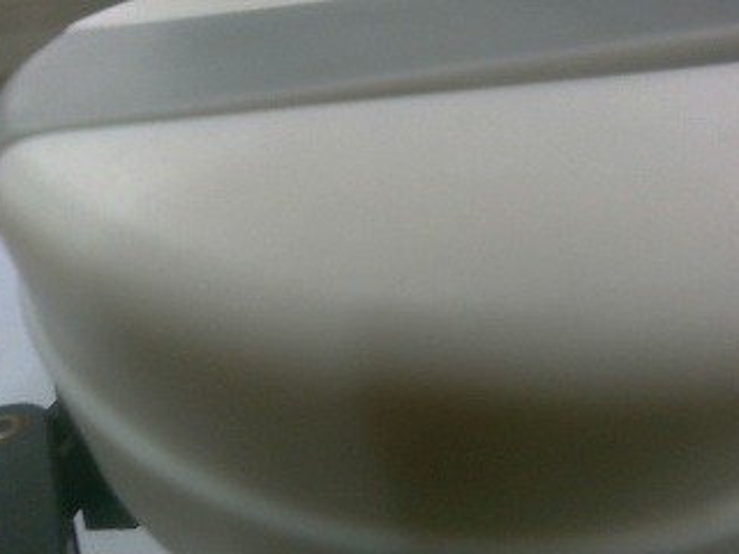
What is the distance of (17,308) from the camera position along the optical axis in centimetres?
18.0

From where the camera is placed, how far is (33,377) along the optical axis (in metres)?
0.156

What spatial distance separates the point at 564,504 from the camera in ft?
0.192

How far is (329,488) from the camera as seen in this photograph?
0.059 m

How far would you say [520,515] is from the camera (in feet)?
0.190
